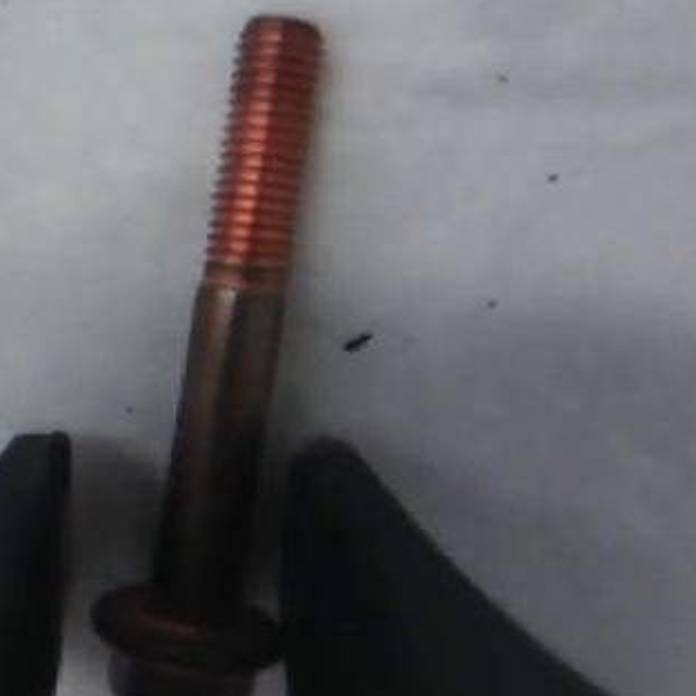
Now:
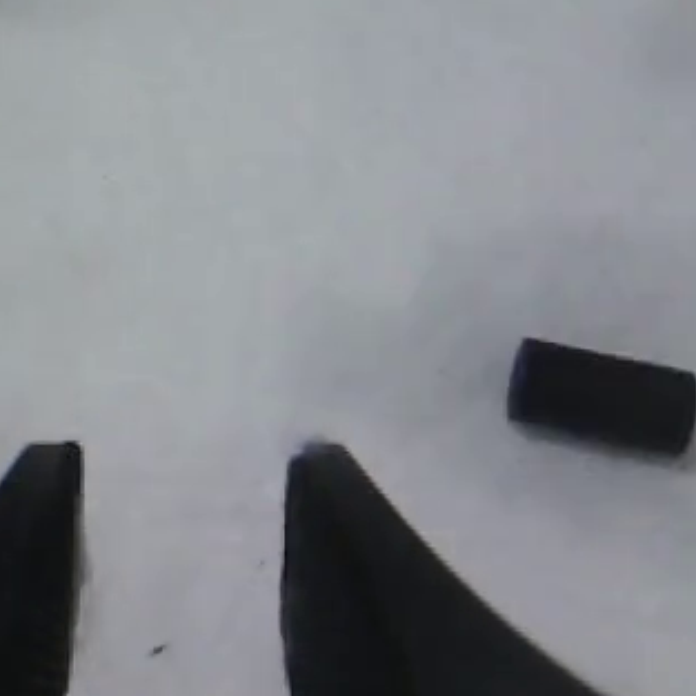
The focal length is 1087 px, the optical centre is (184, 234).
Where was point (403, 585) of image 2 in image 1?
on the gripper
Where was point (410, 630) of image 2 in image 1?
on the gripper
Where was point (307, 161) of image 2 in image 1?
out of view
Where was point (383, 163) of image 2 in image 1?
out of view
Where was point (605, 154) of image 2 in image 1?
out of view
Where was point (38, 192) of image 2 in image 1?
out of view
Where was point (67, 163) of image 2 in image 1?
out of view
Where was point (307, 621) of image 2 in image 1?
on the gripper
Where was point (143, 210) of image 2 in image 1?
out of view
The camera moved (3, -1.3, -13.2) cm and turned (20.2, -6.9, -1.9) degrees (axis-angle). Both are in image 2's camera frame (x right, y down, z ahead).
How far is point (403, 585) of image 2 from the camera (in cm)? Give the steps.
In image 1: it moves with the camera, so can't triangulate
Depth by eye ≈ 8.9 cm
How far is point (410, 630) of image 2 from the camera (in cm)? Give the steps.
In image 1: it moves with the camera, so can't triangulate
Depth by eye ≈ 8.2 cm
